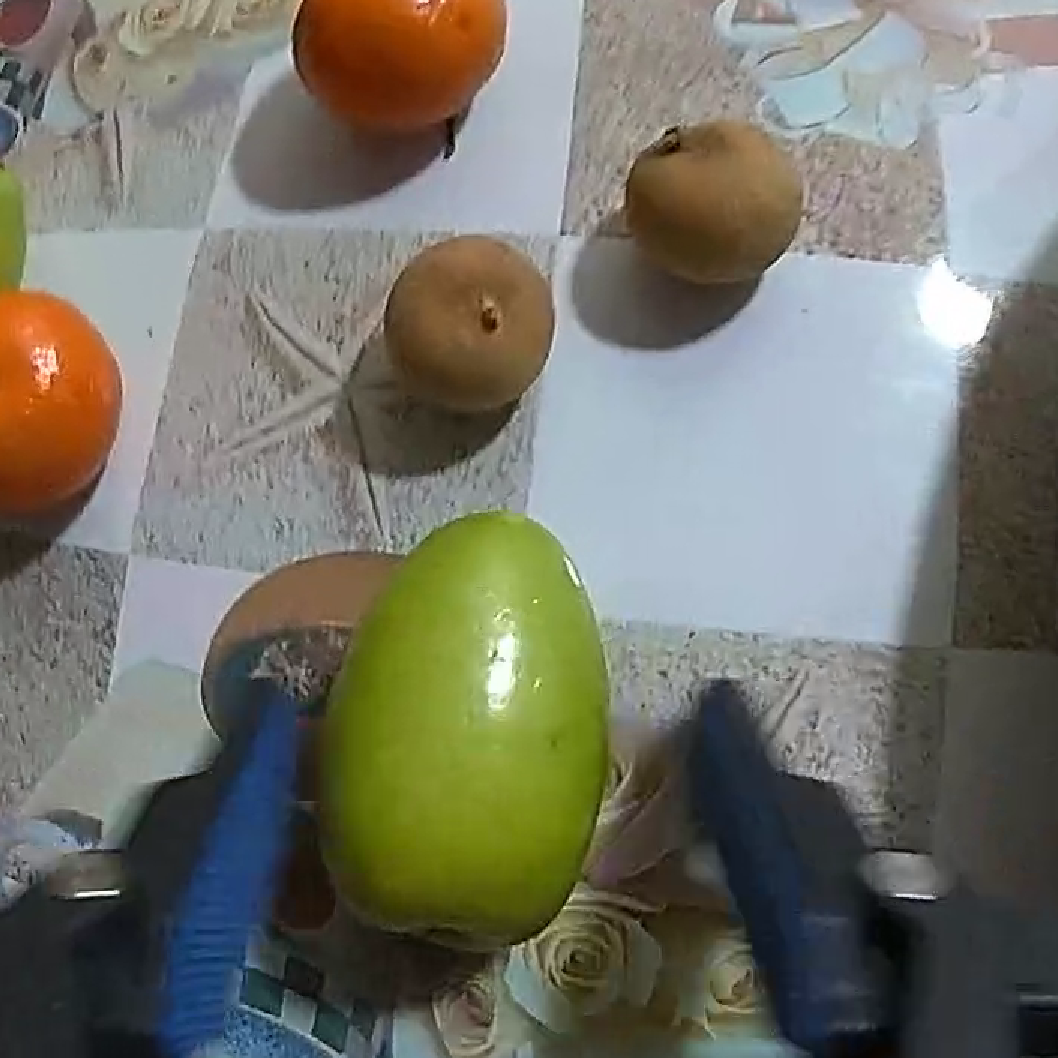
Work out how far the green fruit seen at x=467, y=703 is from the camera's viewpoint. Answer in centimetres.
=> Roughly 10.2 cm from the viewpoint.
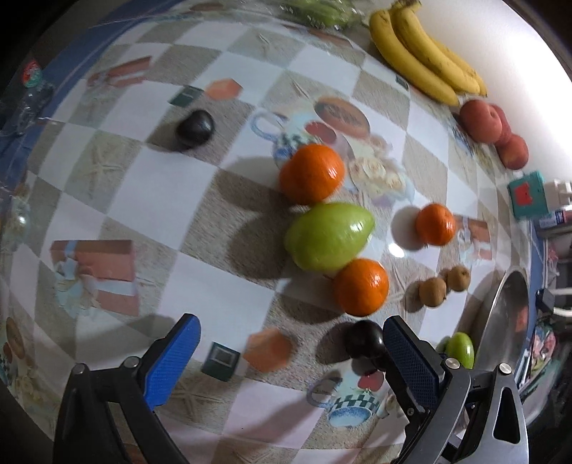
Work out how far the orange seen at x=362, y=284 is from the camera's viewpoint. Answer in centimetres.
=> Roughly 13.5 cm from the viewpoint.
